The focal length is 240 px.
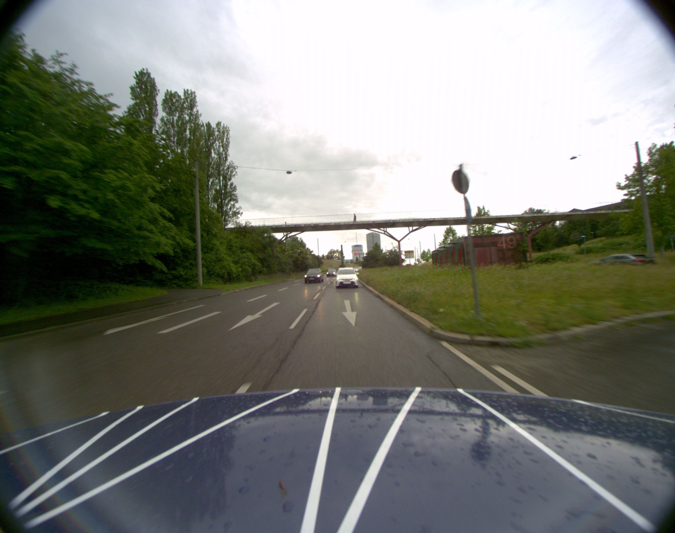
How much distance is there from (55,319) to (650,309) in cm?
1860

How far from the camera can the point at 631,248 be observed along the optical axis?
40.3m

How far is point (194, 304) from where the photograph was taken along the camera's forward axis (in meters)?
12.5

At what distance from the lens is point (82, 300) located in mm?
12104

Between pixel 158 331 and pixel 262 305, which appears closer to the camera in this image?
pixel 158 331

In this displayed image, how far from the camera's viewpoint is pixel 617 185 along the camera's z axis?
82.7 feet

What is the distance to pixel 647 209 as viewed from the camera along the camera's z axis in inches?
903

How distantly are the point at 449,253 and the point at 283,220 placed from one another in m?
24.8

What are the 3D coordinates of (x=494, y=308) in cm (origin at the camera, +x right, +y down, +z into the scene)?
(468, 117, 712)

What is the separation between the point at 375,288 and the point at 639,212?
95.6 ft

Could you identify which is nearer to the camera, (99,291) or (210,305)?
(210,305)

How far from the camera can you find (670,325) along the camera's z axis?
5.28 m

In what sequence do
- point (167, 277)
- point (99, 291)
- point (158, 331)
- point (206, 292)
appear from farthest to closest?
point (167, 277)
point (206, 292)
point (99, 291)
point (158, 331)

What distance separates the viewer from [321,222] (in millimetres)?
36360

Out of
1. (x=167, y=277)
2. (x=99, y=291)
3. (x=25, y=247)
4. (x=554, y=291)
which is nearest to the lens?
(x=554, y=291)

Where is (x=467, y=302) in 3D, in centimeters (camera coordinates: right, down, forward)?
(444, 114, 817)

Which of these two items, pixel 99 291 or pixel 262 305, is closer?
pixel 262 305

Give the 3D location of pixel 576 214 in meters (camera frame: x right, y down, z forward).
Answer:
(34.23, -7.92, 34.19)

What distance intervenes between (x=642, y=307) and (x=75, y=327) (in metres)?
16.3

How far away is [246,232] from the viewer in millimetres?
31577

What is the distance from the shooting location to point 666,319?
17.9 ft

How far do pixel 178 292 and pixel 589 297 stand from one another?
2145 cm

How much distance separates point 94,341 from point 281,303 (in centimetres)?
662
